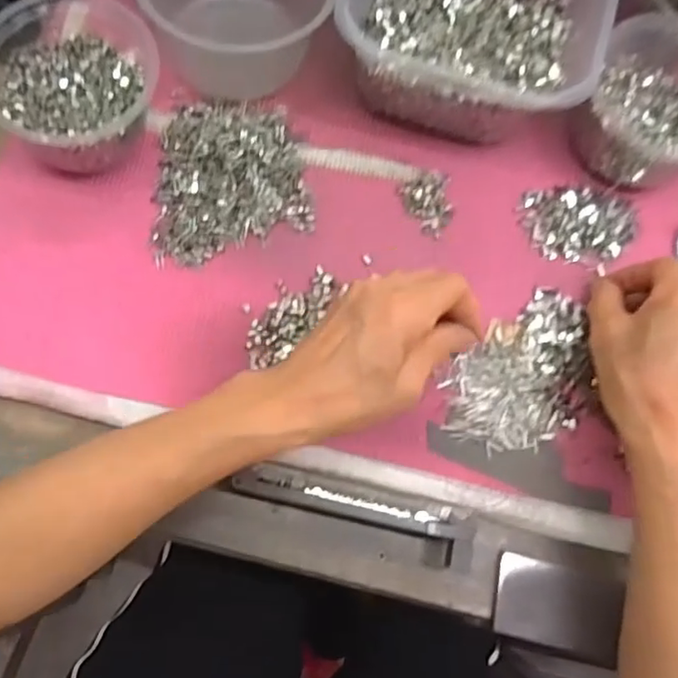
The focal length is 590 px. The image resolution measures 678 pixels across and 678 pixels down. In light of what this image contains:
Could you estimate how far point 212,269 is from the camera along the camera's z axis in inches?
16.16

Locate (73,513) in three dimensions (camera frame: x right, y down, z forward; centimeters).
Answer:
(-12.7, 8.4, 26.0)

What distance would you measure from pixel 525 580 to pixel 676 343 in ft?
0.534

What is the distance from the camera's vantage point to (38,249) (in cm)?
39.0

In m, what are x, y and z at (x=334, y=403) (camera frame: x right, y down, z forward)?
(-0.004, 0.034, 0.301)

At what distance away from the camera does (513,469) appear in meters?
0.396

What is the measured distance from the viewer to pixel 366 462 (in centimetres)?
37.5

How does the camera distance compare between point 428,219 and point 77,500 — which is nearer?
point 77,500

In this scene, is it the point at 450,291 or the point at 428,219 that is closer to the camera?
the point at 450,291

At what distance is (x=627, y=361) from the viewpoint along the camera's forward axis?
0.373 m

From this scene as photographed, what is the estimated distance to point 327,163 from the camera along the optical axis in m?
0.459

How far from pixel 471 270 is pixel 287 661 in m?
0.376

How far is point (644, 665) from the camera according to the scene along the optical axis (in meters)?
0.322

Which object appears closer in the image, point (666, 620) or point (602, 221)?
point (666, 620)

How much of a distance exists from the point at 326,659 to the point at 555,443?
11.41 inches

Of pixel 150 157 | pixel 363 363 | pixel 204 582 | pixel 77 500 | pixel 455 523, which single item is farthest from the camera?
pixel 204 582

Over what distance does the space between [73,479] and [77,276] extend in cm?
17.2

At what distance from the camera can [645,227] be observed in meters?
0.480

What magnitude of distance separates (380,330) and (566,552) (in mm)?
211

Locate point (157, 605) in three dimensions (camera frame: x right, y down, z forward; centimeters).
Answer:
(-16.9, 25.0, 50.6)

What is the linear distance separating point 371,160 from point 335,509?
261mm

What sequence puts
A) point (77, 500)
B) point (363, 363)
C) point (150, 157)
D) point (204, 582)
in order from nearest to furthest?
1. point (77, 500)
2. point (363, 363)
3. point (150, 157)
4. point (204, 582)

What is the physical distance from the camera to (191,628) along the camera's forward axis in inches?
20.00
